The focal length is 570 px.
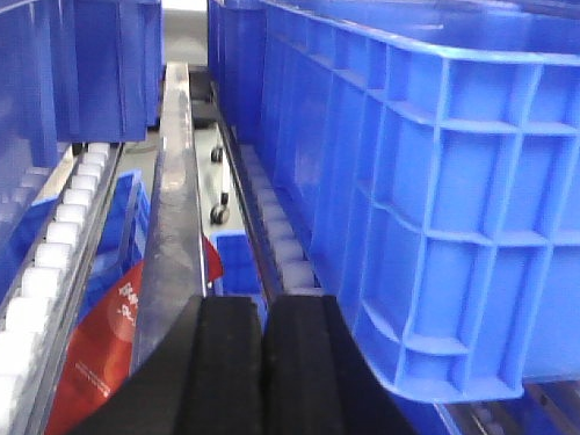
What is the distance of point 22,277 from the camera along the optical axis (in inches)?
14.83

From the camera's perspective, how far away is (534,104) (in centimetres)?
23.6

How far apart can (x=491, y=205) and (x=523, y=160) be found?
23mm

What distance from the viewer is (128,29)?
1.933 feet

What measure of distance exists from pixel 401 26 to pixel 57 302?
1.505 ft

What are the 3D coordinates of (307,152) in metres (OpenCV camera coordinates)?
(0.013, -0.048, 0.423)

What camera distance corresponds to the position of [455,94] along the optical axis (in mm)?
227

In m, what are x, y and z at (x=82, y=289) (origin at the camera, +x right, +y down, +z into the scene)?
(-0.141, 0.049, 0.388)

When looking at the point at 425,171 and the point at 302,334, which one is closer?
the point at 302,334

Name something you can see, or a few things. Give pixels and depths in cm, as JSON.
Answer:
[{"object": "metal divider strip", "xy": [173, 231], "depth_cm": 42.2}]

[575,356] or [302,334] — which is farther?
[575,356]

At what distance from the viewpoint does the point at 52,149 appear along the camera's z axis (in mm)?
492

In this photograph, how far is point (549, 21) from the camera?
591mm

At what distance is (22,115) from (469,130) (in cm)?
34.4

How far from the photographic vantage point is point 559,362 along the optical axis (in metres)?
0.30

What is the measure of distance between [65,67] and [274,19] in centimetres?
21.2

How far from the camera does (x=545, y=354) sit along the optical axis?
295 millimetres

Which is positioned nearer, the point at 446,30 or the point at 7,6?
the point at 7,6
